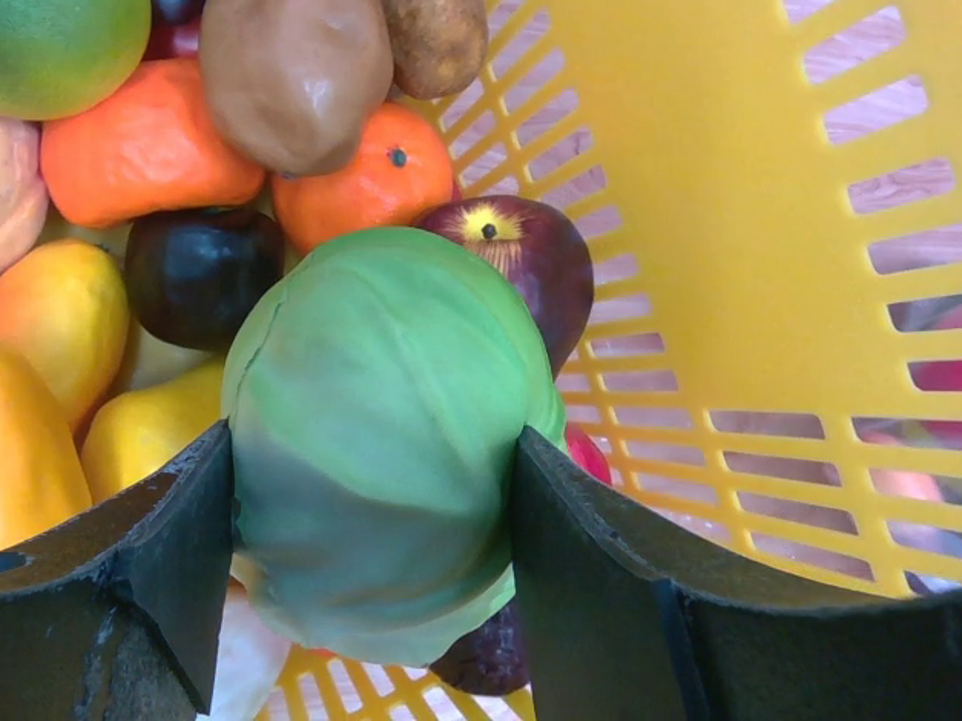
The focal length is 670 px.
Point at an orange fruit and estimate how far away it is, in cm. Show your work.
Location: (392, 184)
Opposite edges: (282, 228), (441, 138)
Span in pixels = √((441 - 282)² + (228 - 138)²) = 183 px
Actual span ≈ 7.3 cm
Distance from the camera = focal length × actual span / span in pixels = 670 × 7.3 / 183 = 26.7 cm
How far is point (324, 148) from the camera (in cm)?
21.3
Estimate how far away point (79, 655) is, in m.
0.061
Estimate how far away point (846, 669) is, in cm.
4.5
